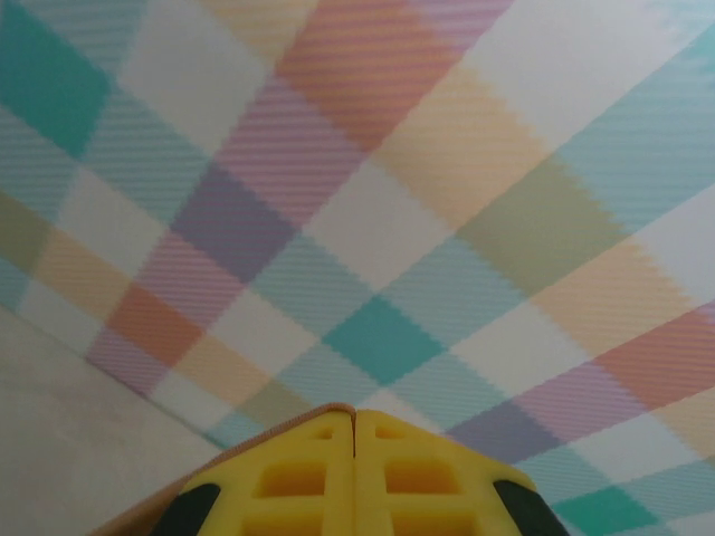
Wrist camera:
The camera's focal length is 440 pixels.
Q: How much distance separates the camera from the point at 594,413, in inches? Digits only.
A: 16.4
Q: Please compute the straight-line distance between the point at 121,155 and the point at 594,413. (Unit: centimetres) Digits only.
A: 48.5
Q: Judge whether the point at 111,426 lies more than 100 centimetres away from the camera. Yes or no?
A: No.
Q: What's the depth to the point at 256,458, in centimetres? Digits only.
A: 7.0
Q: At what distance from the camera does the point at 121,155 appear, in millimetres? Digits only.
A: 354
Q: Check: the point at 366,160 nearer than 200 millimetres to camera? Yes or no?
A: No.
